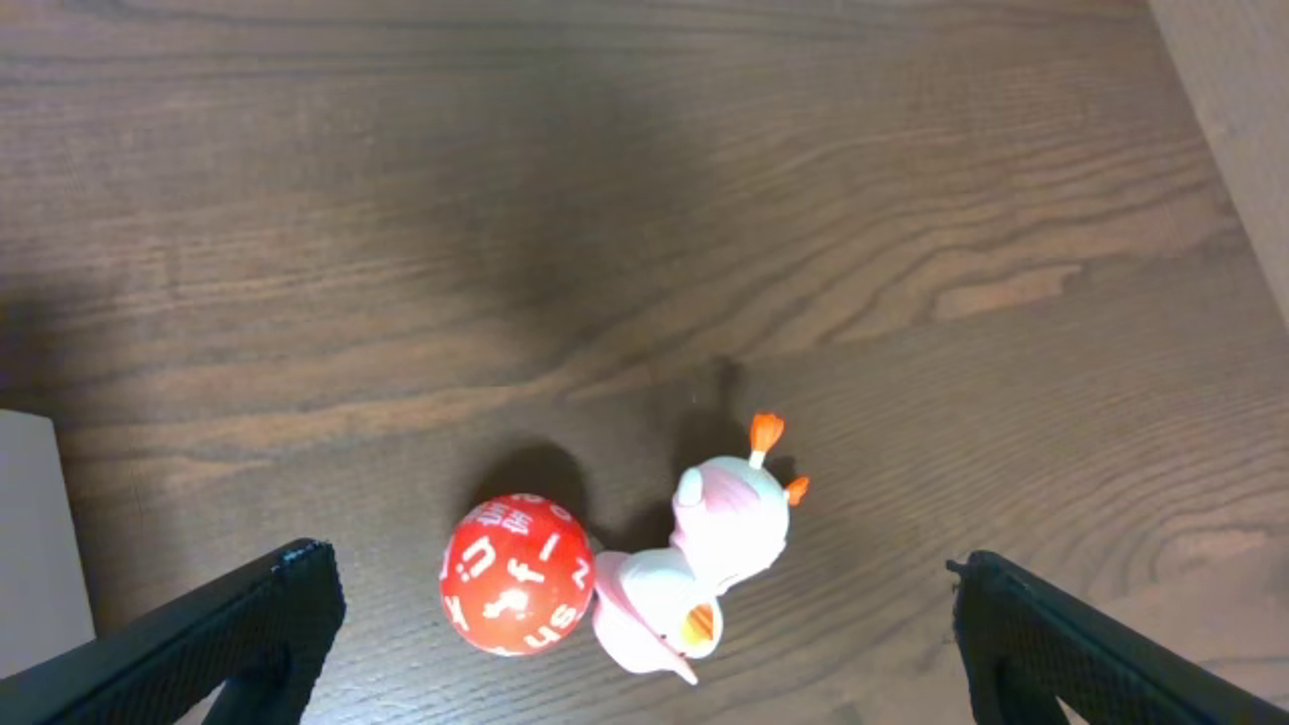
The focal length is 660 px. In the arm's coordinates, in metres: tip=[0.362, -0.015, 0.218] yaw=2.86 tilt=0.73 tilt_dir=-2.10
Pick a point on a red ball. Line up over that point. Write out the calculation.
Red ball: pixel (516, 576)
Where the gripper would land: (550, 565)
Gap right in the picture ≈ -0.012 m
Gap up in the picture ≈ -0.004 m
Picture right, in the arm's axes = (cos(yaw), sin(yaw)) = (cos(2.86), sin(2.86)) = (-0.961, 0.278)
Picture up, in the arm's axes = (-sin(yaw), cos(yaw)) = (-0.278, -0.961)
Move = gap right × picture right + gap up × picture up = -0.012 × (-0.961, 0.278) + (-0.004) × (-0.278, -0.961) = (0.013, 0.001) m
New position = tip + move = (0.362, -0.015) + (0.013, 0.001) = (0.375, -0.014) m
Length of the move = √(0.013² + 0.001²) = 0.013 m
Lined up already (within 0.02 m)? 0.013 < 0.02, so yes
